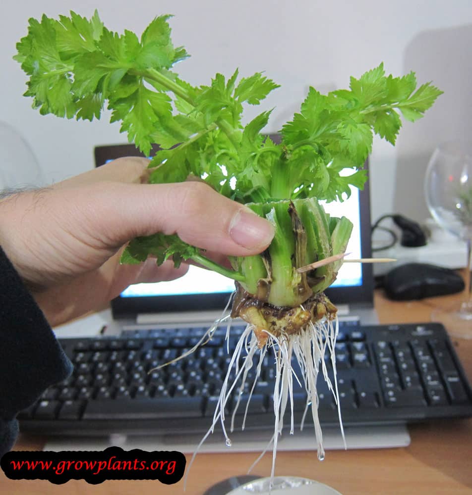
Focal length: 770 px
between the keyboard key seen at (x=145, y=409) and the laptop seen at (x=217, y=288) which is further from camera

laptop

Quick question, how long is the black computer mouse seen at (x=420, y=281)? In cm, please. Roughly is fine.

10

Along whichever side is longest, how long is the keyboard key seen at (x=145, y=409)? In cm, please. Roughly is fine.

12

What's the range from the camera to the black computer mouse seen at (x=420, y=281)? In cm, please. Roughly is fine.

97

